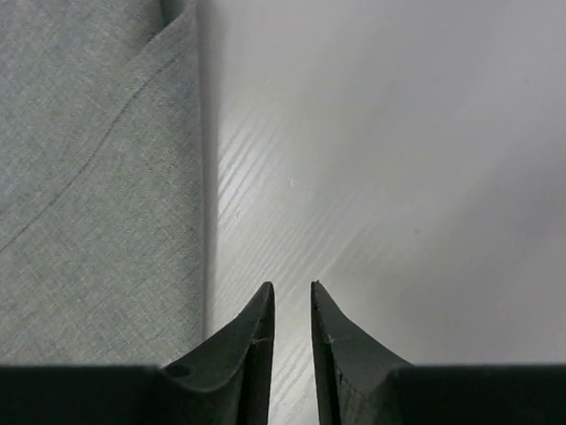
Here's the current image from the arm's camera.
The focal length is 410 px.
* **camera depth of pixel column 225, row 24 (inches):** 7.3
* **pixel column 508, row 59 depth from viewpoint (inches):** 6.4
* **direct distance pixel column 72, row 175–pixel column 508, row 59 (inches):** 8.2
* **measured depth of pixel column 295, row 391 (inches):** 7.7
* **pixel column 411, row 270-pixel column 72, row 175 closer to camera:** pixel column 411, row 270
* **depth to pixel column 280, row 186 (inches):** 7.4
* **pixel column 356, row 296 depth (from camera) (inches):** 7.3
